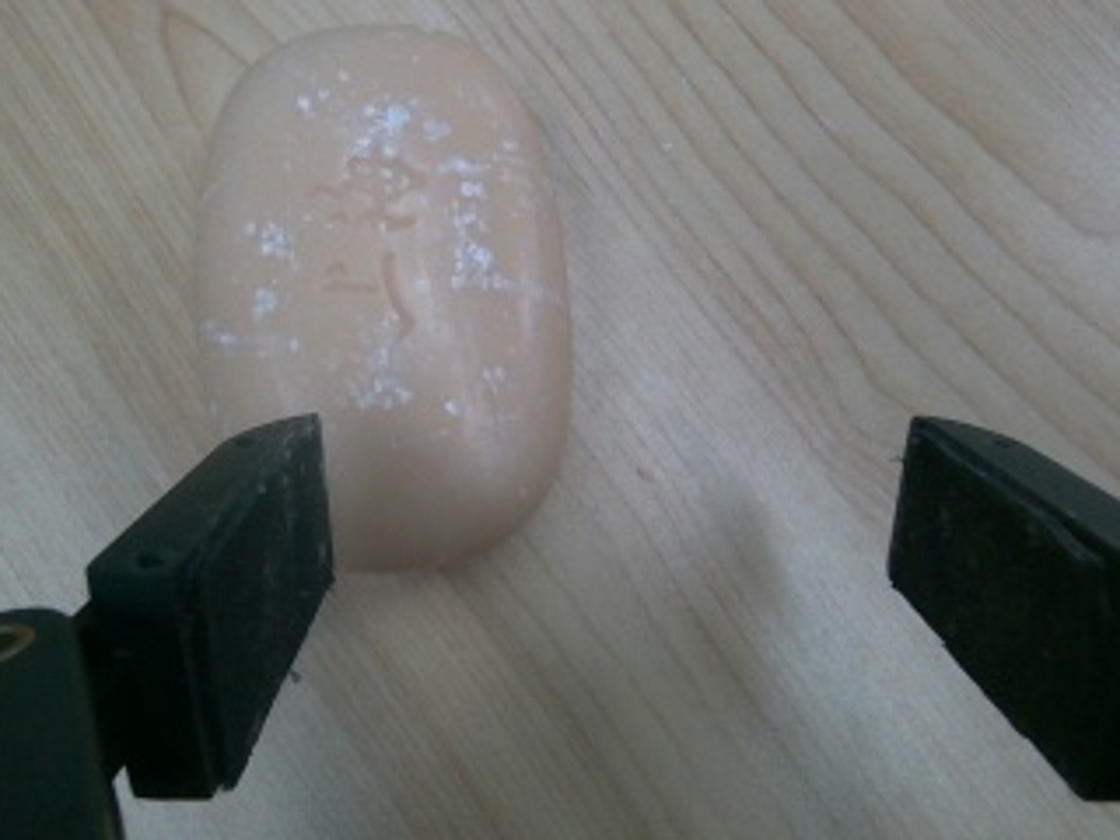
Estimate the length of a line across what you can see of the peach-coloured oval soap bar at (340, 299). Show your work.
True size ≈ 5.4 cm
Opposite edges: (197, 299), (565, 299)
Size in the image = 565 − 197 = 368 px
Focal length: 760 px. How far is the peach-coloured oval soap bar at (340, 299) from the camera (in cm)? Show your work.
Depth = focal length × true size ÷ size in the image = 760 × 5.4 ÷ 368 = 11.2 cm
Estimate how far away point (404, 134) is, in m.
0.11
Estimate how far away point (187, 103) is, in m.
0.14
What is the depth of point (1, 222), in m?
0.14
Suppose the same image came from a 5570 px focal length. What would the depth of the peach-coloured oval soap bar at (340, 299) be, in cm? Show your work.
Depth = focal length × true size ÷ size in the image = 5570 × 5.4 ÷ 368 = 81.7 cm
